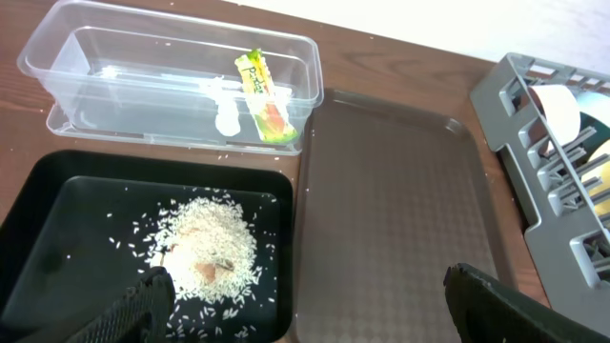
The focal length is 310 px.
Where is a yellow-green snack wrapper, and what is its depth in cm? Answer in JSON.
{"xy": [270, 113], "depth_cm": 38.4}
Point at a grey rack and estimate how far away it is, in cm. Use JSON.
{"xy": [566, 233], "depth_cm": 40.6}
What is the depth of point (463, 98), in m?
0.618
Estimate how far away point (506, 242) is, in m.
0.449
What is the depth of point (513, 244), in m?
0.451
